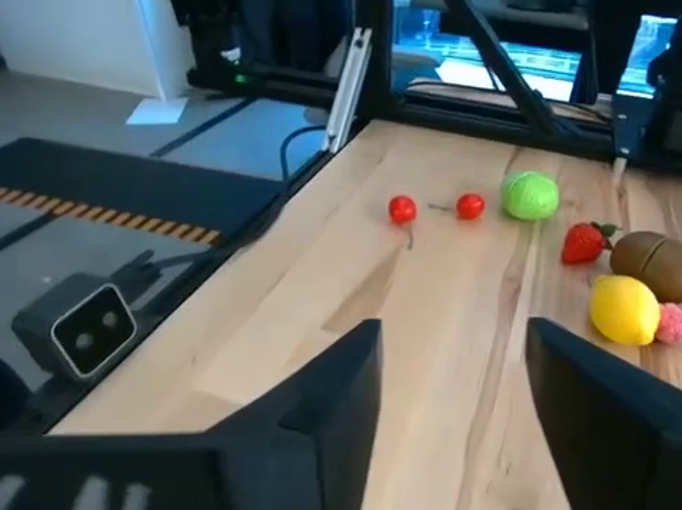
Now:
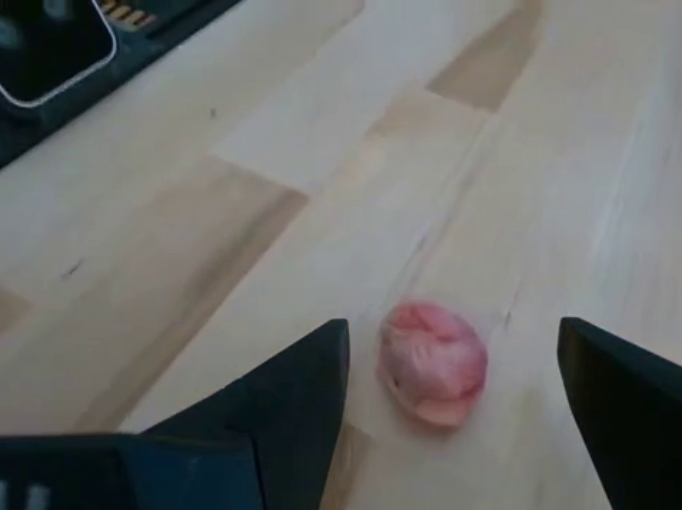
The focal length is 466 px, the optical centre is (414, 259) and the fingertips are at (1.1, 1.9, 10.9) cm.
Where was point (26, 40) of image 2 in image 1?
[93, 340]
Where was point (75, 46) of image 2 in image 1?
[115, 335]
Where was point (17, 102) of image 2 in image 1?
[82, 375]
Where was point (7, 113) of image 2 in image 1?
[71, 379]
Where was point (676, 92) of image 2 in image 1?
[471, 311]
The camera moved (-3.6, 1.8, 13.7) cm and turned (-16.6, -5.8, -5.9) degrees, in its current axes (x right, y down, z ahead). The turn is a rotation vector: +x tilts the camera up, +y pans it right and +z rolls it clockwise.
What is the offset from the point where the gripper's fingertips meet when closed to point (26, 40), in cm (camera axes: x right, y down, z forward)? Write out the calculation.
Match in image 1: (93, 340)
Lens distortion: small
With the camera's turn undone = (93, 340) rotated by (16.6, 5.8, 5.9) degrees = (158, 174)
Parallax in y = 174 - 40 = 134 px
Pixels from centre = 174 - 259 = -85 px
Depth = (focal length * move down - pixels from centre * move ahead) / parallax = (466 * 1.8 - (-85) * 13.7) / 134 = (838.8 - (-1164.5)) / 134 = 2003.3 / 134 = 14.9 cm
Right of the camera: about -12.6 cm
Down from the camera: about -7.1 cm
From the fingertips = (right, down, depth) - fingertips = (-12.6, -7.1, 14.9) - (1.1, 1.9, 10.9) = (-13.7, -9.0, 4.0) cm
Between the fingers? no
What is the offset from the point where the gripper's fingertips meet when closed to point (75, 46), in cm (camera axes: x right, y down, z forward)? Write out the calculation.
Match in image 1: (115, 335)
Lens distortion: small
With the camera's turn undone = (115, 335) rotated by (16.6, 5.8, 5.9) degrees = (178, 171)
Parallax in y = 171 - 46 = 125 px
Pixels from centre = 171 - 259 = -88 px
Depth = (focal length * move down - pixels from centre * move ahead) / parallax = (466 * 1.8 - (-88) * 13.7) / 125 = (838.8 - (-1205.6)) / 125 = 2044.4 / 125 = 16.4 cm
Right of the camera: about -12.1 cm
Down from the camera: about -7.6 cm
From the fingertips = (right, down, depth) - fingertips = (-12.1, -7.6, 16.4) - (1.1, 1.9, 10.9) = (-13.2, -9.5, 5.5) cm
Between the fingers? no
